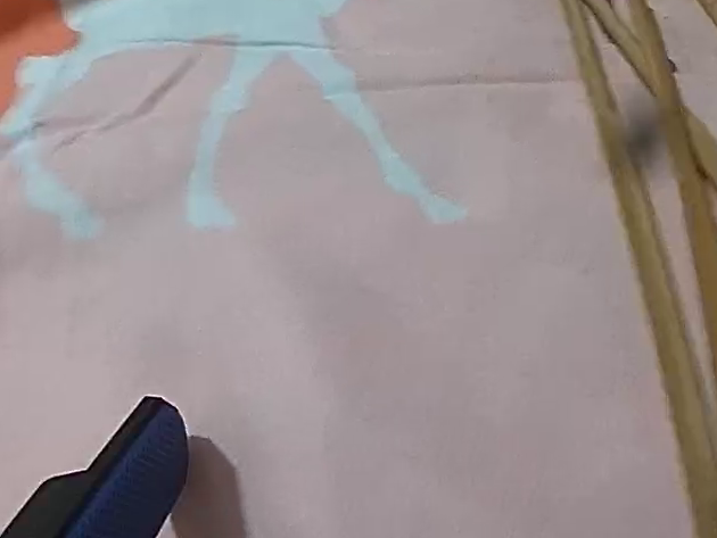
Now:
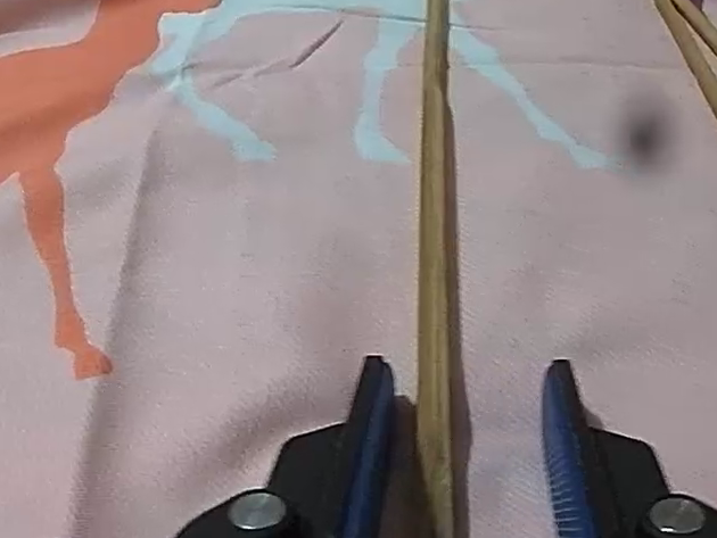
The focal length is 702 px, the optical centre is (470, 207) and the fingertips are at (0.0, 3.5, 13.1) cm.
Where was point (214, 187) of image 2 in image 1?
[43, 271]
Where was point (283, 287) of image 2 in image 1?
[101, 388]
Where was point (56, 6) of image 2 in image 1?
out of view
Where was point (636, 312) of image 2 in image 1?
[465, 408]
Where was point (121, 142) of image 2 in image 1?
out of view
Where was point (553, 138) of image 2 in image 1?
[403, 185]
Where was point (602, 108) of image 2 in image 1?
[469, 141]
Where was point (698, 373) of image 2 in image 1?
[527, 483]
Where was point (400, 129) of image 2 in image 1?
[234, 184]
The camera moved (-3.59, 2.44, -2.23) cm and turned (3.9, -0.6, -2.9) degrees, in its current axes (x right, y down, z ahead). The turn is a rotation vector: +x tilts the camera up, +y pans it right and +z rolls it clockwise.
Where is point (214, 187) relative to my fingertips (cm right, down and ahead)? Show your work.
Match in image 1: (43, 271)
Lens distortion: too large to triangulate
Depth by eye: about 16.2 cm
Right of the camera: about -6.2 cm
Down from the camera: about -0.5 cm
Offset = (right, down, depth) - fingertips = (-6.2, -0.5, 16.2) - (0.0, 3.5, 13.1) = (-6.2, -4.0, 3.1) cm
Between the fingers? no
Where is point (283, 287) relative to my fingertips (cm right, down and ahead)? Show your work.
Match in image 1: (101, 388)
Lens distortion: too large to triangulate
Depth by eye: about 14.3 cm
Right of the camera = (x - centre x) * depth / focal length = (283 - 470) * 14.3 / 702 = -3.8 cm
Down from the camera = (y - centre y) * depth / focal length = (287 - 207) * 14.3 / 702 = 1.6 cm
Offset = (right, down, depth) - fingertips = (-3.8, 1.6, 14.3) - (0.0, 3.5, 13.1) = (-3.8, -1.9, 1.2) cm
Between the fingers? no
